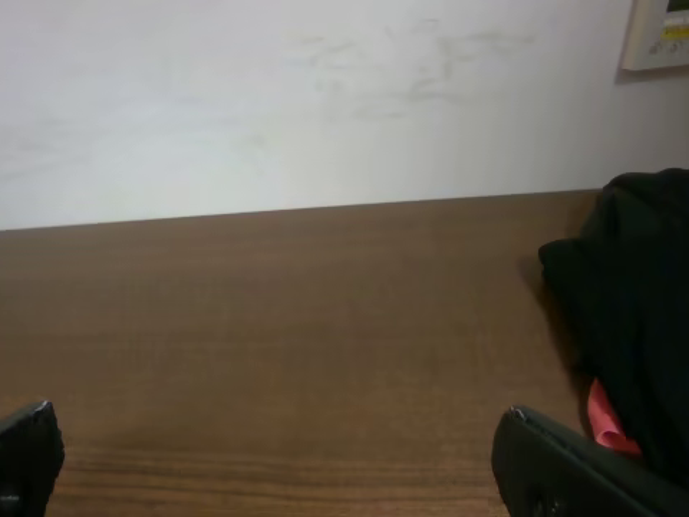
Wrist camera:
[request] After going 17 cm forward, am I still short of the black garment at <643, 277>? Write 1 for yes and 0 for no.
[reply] 1
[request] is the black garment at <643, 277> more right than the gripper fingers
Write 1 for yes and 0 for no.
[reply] 1
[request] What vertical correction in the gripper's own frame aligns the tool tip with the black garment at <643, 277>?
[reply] 9.5 cm down
